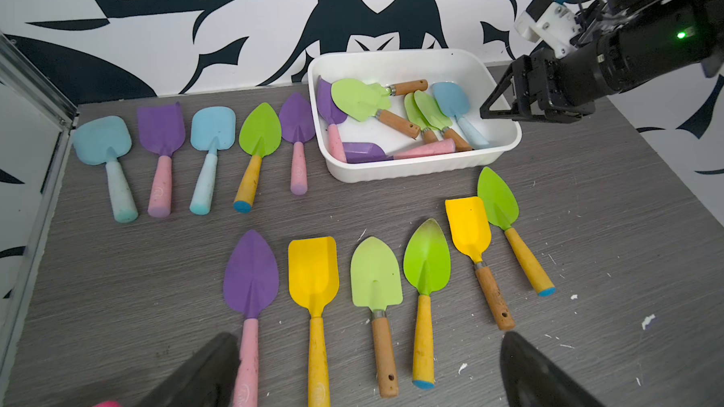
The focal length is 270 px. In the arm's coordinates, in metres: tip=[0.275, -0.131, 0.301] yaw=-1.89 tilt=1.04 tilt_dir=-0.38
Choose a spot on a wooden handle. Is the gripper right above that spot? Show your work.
Wooden handle: pixel (541, 283)
Where the gripper would land: (339, 371)
Offset right in the image ≈ 0.278 m
Offset up in the image ≈ 0.098 m
Image right, in the arm's axes = (cos(yaw), sin(yaw)) = (cos(-1.89), sin(-1.89)) = (-0.314, -0.949)
Image up, in the arm's axes = (-sin(yaw), cos(yaw)) = (0.949, -0.314)
Move = offset right * image right + offset up * image up = 0.278 * (-0.314, -0.949) + 0.098 * (0.949, -0.314) = (0.006, -0.295) m
Target = tip + move = (0.275, -0.131) + (0.006, -0.295) = (0.281, -0.426) m
Distance to move = sqrt(0.006^2 + (-0.295)^2) = 0.295 m
Lined up (within 0.02 m)? 0.295 >= 0.02, so no
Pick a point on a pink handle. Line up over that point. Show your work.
Pink handle: pixel (159, 208)
Where the gripper would land: (339, 371)
Offset right in the image ≈ -0.260 m
Offset up in the image ≈ 0.182 m
Image right, in the arm's axes = (cos(yaw), sin(yaw)) = (cos(-1.89), sin(-1.89)) = (-0.314, -0.949)
Image up, in the arm's axes = (-sin(yaw), cos(yaw)) = (0.949, -0.314)
Move = offset right * image right + offset up * image up = -0.260 * (-0.314, -0.949) + 0.182 * (0.949, -0.314) = (0.254, 0.190) m
Target = tip + move = (0.275, -0.131) + (0.254, 0.190) = (0.529, 0.059) m
Distance to move = sqrt(0.254^2 + 0.190^2) = 0.317 m
Lined up to begin with (within 0.02 m)? 0.317 >= 0.02, so no
